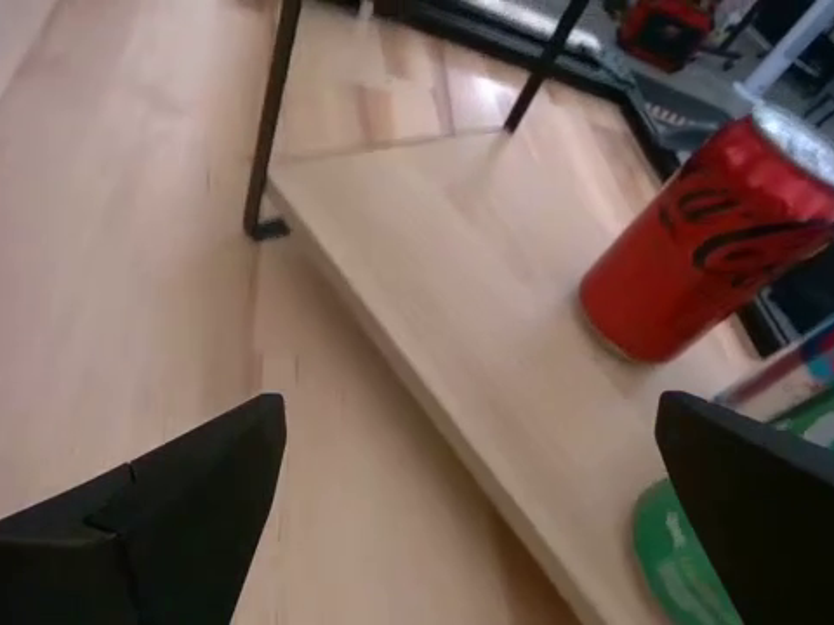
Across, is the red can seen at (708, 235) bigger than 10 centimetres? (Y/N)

N.

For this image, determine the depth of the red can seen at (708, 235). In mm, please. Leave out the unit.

246

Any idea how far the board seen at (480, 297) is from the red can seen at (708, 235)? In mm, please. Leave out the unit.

106

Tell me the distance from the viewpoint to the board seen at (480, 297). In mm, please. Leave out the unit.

282

